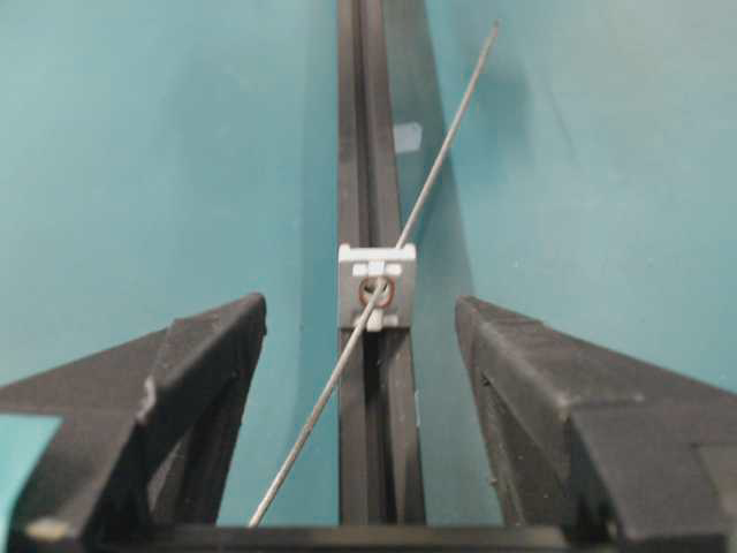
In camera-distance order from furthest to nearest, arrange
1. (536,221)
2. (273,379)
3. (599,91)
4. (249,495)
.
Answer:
(599,91) → (536,221) → (273,379) → (249,495)

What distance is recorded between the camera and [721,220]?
0.29 metres

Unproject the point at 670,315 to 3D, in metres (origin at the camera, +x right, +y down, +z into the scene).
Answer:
(0.105, 0.009, 0.255)

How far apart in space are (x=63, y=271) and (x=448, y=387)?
0.14m

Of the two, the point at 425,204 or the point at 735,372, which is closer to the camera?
the point at 735,372

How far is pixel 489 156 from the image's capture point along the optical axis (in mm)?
309

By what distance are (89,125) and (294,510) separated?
19.7 centimetres

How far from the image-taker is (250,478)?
0.698 ft

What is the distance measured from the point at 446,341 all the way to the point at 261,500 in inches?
3.12

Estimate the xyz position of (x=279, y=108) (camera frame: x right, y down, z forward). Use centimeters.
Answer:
(-3.7, -7.8, 32.7)

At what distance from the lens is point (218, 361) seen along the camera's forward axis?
0.11 metres

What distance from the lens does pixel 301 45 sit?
0.36 meters

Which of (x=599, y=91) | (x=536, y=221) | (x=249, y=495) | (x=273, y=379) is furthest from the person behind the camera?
(x=599, y=91)

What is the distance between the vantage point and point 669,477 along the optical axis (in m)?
0.07

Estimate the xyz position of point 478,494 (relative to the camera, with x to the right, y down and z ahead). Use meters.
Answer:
(0.032, 0.058, 0.211)

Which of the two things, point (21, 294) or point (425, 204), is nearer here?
point (21, 294)

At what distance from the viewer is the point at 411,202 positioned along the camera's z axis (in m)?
0.29

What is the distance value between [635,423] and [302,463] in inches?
5.86

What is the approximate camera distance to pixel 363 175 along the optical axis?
0.808 feet

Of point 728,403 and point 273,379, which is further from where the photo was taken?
point 273,379

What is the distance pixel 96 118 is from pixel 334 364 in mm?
165

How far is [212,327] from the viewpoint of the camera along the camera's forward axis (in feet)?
0.39

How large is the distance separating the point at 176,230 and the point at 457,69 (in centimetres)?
15.7
